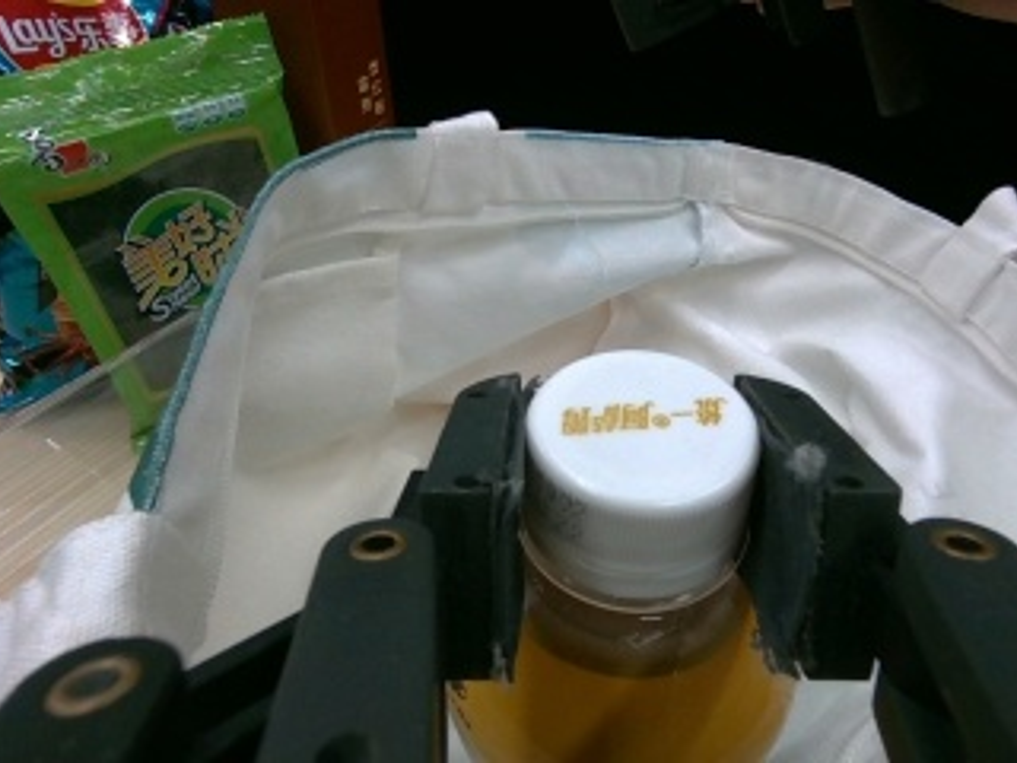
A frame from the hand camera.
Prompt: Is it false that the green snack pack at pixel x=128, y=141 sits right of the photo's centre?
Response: Yes.

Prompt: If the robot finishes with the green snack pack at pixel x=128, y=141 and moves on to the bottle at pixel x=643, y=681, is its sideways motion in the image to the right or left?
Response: Right.

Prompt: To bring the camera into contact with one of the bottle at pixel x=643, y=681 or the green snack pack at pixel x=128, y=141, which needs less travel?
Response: The bottle.

